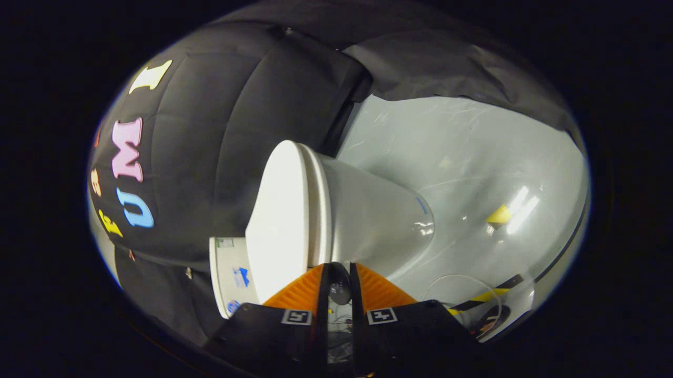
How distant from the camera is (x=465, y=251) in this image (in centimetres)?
38.1

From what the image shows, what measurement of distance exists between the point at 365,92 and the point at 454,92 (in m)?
0.444

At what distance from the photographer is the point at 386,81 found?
1.801 feet

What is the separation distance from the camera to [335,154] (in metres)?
0.870

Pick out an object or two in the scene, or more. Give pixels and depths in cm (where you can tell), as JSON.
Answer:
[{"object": "black cloth wall", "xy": [236, 105], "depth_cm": 45.3}, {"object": "pale grey floor", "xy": [473, 157], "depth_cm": 37.2}, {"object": "black-and-yellow striped strip", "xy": [486, 297]}, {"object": "toilet", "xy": [378, 220]}, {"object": "seat", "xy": [318, 210]}]

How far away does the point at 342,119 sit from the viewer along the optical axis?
747mm

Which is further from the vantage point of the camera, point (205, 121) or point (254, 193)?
point (254, 193)

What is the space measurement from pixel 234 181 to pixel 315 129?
449 mm

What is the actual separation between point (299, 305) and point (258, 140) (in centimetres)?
68.4

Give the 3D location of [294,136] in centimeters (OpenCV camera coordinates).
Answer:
(-19.0, -28.6, 66.1)

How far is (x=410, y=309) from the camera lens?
6.3cm

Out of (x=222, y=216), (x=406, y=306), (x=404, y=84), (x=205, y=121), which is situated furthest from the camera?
(x=222, y=216)

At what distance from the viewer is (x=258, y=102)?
488mm

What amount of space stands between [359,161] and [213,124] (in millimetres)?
631

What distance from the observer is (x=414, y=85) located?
0.472 m

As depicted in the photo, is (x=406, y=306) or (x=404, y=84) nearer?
(x=406, y=306)

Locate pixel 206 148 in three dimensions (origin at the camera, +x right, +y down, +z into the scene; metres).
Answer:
(-0.529, -0.214, 0.503)

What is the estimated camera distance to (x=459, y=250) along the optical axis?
0.396m
